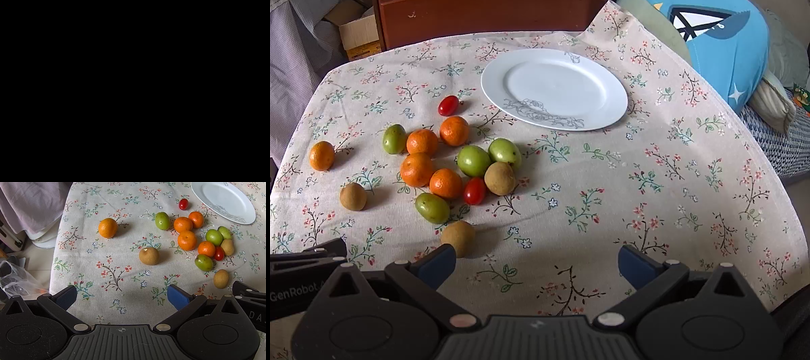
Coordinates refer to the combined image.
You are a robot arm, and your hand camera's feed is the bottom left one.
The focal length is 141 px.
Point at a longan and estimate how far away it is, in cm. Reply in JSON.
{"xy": [149, 256], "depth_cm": 19.6}
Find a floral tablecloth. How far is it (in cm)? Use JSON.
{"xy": [122, 273], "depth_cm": 20.8}
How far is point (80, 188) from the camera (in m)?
0.35
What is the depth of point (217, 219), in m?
0.25
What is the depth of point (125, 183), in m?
0.34
